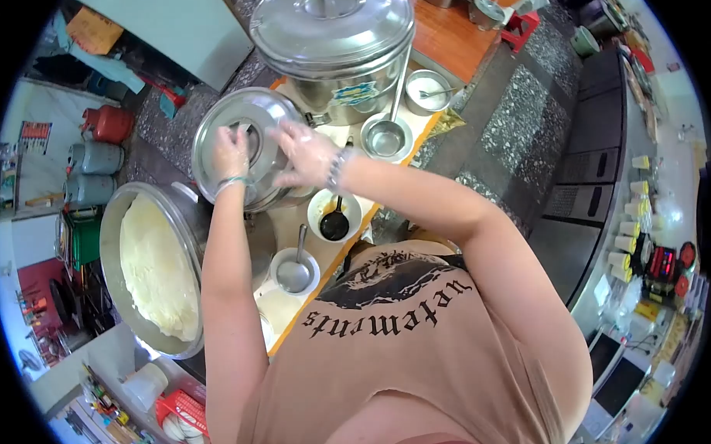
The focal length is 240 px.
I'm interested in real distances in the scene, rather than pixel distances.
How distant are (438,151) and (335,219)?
0.95m

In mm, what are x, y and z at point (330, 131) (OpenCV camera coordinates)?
(-86, -317, 786)

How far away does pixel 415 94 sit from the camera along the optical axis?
28.57 inches

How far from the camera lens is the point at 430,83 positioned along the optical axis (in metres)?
0.71

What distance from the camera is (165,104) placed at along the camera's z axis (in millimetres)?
1264

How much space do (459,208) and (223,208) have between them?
13.89 inches

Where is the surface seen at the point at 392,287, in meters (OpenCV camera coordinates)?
(0.043, 0.075, 0.264)

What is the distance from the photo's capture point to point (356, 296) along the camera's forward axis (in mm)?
275

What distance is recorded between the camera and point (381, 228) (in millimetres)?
1418

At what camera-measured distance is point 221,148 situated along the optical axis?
37.9 centimetres

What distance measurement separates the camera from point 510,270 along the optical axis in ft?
0.69

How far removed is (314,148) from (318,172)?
0.04 metres

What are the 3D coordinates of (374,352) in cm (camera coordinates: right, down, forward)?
(1.8, 12.1, 19.7)

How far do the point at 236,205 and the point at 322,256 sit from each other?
53.7 centimetres

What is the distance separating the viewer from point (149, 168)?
1409 millimetres

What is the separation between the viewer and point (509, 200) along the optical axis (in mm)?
1392

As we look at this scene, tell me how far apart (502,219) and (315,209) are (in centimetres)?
61.2

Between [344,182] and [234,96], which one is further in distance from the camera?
[234,96]

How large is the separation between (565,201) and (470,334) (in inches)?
60.25
